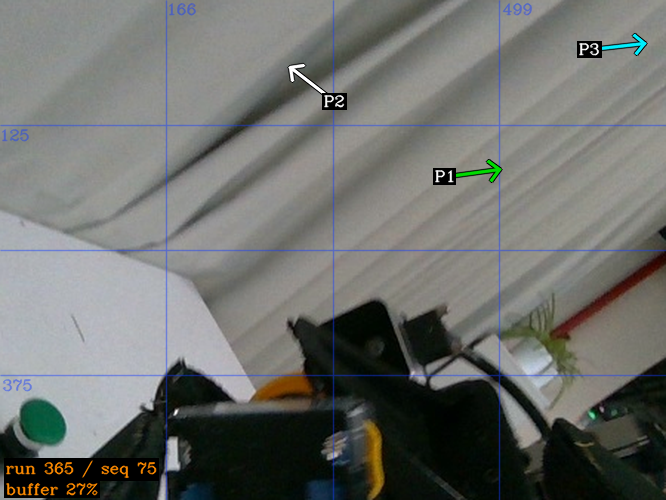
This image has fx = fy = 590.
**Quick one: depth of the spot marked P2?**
roughly 27.1 inches

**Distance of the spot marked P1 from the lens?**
roughly 46.7 inches

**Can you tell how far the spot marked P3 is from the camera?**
roughly 42.9 inches

